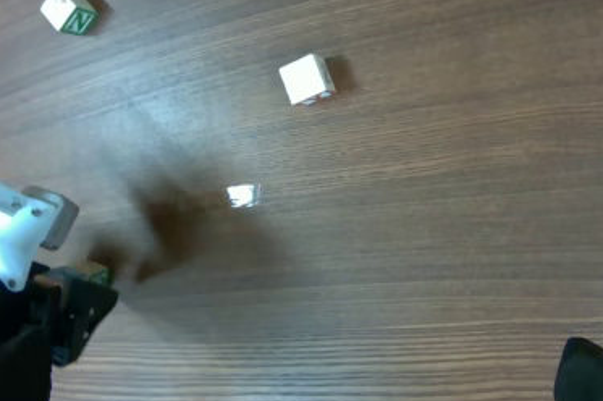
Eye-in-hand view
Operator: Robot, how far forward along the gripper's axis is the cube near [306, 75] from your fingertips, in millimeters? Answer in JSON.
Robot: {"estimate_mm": 326}
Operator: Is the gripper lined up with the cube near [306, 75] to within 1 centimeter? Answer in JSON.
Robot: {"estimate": false}
